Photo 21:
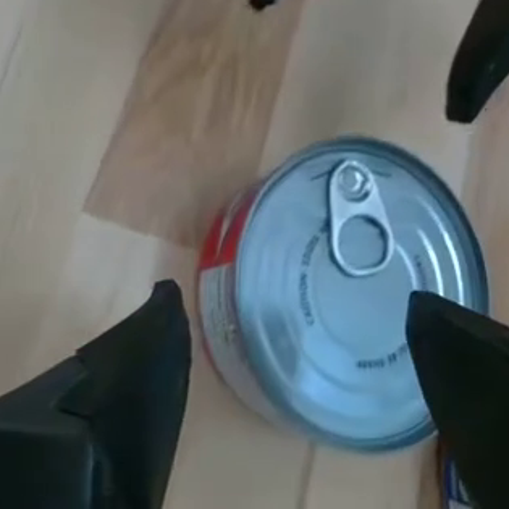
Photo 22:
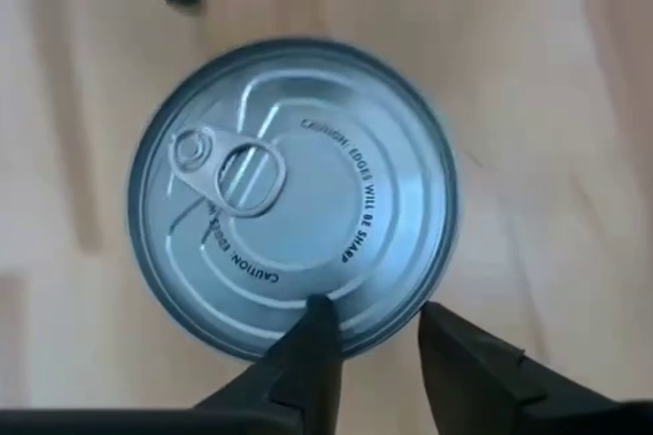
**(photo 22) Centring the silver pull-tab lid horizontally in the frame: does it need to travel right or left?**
right

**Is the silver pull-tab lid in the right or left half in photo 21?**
right

